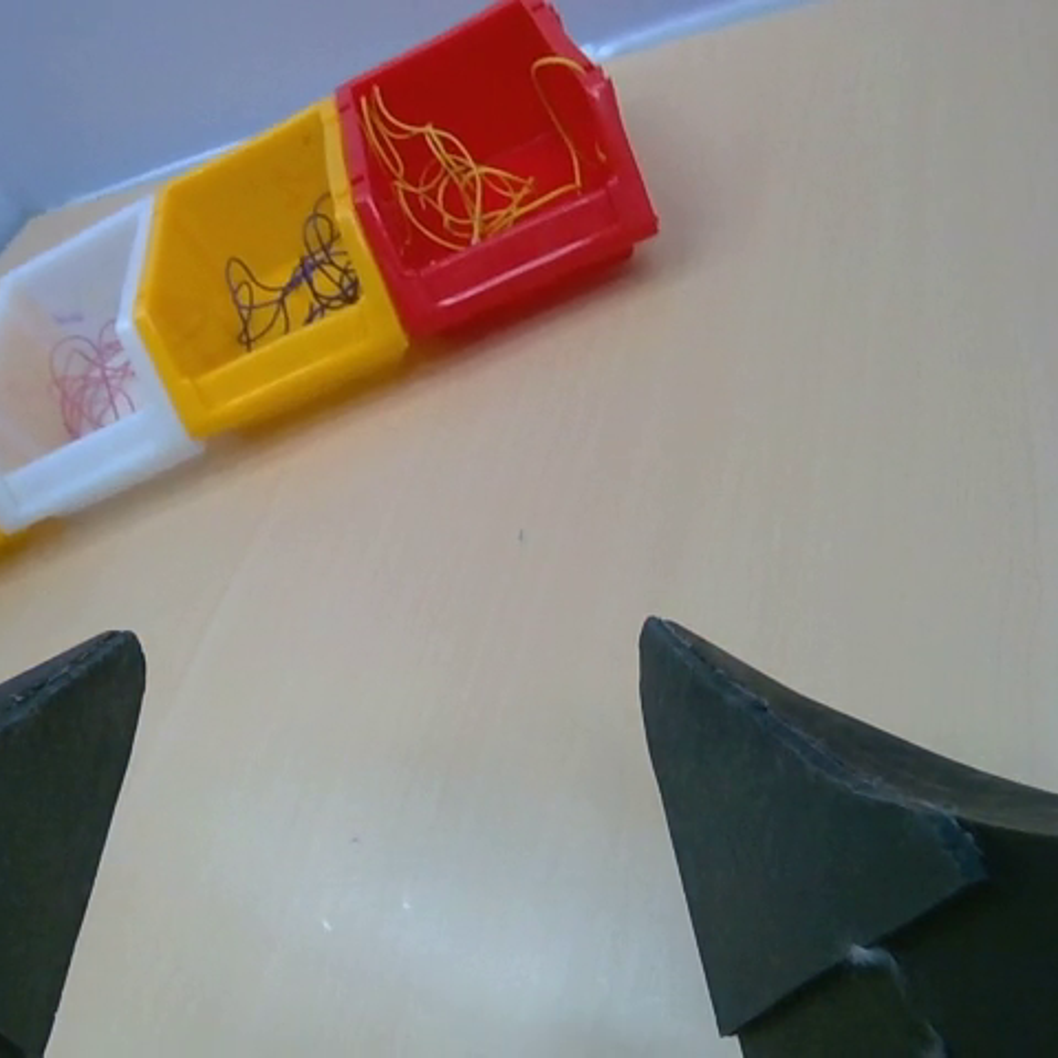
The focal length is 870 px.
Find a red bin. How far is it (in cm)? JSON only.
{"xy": [490, 159], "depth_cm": 51.5}
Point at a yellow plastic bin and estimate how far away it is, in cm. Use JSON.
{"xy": [265, 307], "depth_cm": 52.6}
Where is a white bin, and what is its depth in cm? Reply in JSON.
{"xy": [58, 417], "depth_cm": 52.5}
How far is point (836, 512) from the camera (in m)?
0.288
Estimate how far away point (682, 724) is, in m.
0.125
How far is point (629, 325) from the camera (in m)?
0.386
